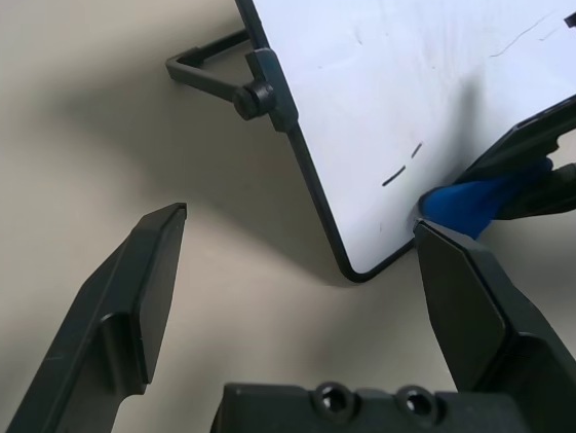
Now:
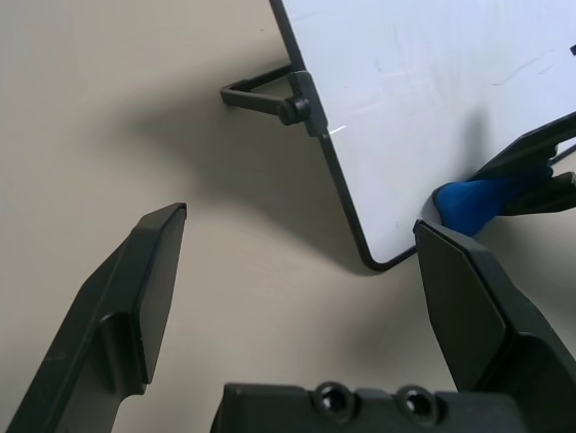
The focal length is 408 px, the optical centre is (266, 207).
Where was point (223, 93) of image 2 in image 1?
[169, 66]
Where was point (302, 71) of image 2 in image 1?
[263, 49]
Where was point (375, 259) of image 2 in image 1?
[354, 269]
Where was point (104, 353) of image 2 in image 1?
on the gripper
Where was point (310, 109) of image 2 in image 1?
[276, 99]
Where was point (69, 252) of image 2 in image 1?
out of view
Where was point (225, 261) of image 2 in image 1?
[179, 278]
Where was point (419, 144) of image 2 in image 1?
[405, 132]
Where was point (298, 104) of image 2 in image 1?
[259, 93]
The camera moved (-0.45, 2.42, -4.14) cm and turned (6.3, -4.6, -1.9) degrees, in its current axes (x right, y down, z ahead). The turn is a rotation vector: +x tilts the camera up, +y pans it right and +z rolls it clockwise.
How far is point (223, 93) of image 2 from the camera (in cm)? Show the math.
Same point in image 1: (169, 66)
Lens distortion: small
With the camera's turn undone = (169, 66) rotated by (-6.3, 4.6, 1.9) degrees = (209, 114)
Shift in y = 114 − 93 = 21 px
Pixels from centre = 114 − 207 = -93 px
Depth = (focal length × move down − pixels from centre × move ahead) ÷ shift = (408 × 2.42 − (-93) × (-4.14)) ÷ 21 = (987.36 − 385.02) ÷ 21 = 602.34 ÷ 21 = 28.7 cm
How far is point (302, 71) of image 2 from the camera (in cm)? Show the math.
Same point in image 1: (263, 49)
Lens distortion: small
With the camera's turn undone = (263, 49) rotated by (-6.3, 4.6, 1.9) degrees = (300, 99)
Shift in y = 99 − 71 = 28 px
Pixels from centre = 99 − 207 = -108 px
Depth = (focal length × move down − pixels from centre × move ahead) ÷ shift = (408 × 2.42 − (-108) × (-4.14)) ÷ 28 = (987.36 − 447.12) ÷ 28 = 540.24 ÷ 28 = 19.3 cm
